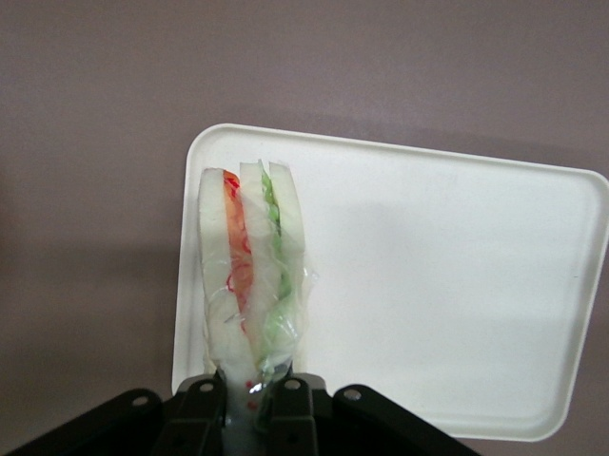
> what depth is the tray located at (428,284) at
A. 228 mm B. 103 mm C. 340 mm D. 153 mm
C
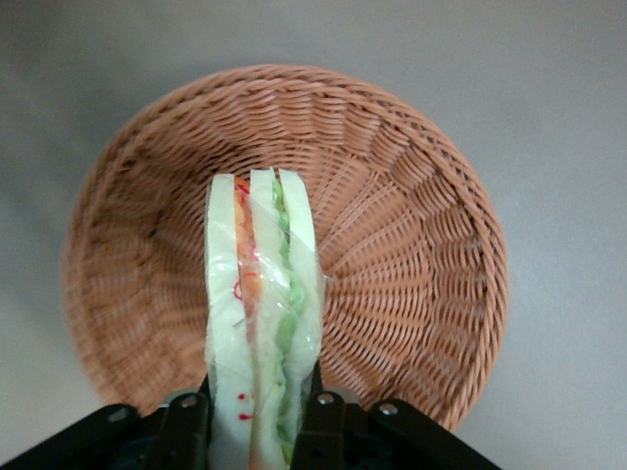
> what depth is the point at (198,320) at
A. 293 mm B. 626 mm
A
